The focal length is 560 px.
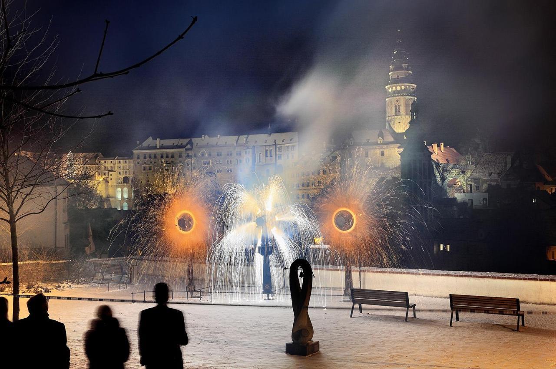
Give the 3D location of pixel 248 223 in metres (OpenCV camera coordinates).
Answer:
(-1.22, 1.61, 23.33)

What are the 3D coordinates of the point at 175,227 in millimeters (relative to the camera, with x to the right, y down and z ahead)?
(-4446, 1842, 24188)

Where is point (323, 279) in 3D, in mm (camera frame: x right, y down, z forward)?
(1844, 3865, 22703)

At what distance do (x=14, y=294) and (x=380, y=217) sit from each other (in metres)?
13.5

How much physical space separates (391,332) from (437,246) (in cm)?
4334

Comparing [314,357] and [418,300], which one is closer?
[314,357]

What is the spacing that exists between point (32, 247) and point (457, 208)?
5277cm

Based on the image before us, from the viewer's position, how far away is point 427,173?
253 ft

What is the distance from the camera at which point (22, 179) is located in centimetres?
1512

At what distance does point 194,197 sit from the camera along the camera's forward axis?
82.5 ft

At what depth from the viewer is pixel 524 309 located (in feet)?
56.7

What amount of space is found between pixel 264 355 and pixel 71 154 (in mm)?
20570

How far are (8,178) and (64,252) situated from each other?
1848 cm

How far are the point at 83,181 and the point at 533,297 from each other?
64447 mm

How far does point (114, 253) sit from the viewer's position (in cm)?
4975

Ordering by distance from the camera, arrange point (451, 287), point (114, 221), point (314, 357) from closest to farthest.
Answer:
point (314, 357) → point (451, 287) → point (114, 221)

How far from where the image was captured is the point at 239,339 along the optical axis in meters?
13.2

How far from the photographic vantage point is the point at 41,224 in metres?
37.3

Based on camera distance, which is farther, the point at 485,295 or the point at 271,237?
the point at 271,237

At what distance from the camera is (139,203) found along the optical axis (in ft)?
174

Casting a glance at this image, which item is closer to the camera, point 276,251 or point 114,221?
point 276,251

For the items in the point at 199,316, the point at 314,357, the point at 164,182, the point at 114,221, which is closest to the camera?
the point at 314,357

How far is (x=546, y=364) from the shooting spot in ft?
34.8
